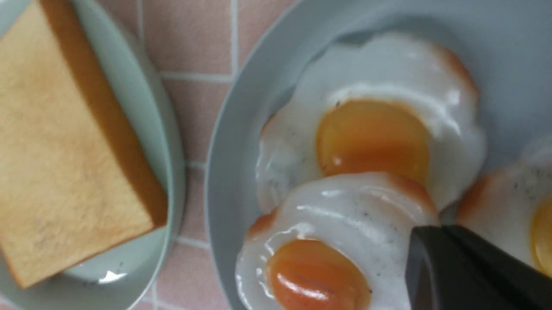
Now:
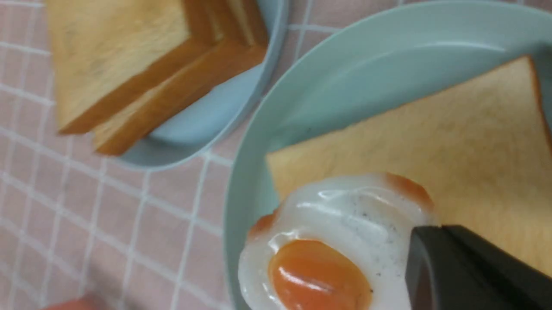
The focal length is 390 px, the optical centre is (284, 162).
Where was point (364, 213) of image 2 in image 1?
moved
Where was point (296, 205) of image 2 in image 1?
moved
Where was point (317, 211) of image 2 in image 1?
moved
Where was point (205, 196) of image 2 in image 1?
out of view
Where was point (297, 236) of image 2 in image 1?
moved
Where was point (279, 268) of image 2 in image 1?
moved
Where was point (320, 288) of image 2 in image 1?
moved
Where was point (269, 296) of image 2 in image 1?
moved
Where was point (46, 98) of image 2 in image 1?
out of view
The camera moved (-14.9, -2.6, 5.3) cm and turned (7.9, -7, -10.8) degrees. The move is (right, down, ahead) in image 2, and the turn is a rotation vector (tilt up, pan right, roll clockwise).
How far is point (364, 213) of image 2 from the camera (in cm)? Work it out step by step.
Match in image 1: it moved, so can't triangulate
Depth by eye ≈ 10.9 cm
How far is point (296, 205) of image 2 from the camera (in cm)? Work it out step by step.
Match in image 1: it moved, so can't triangulate
Depth by eye ≈ 11.7 cm
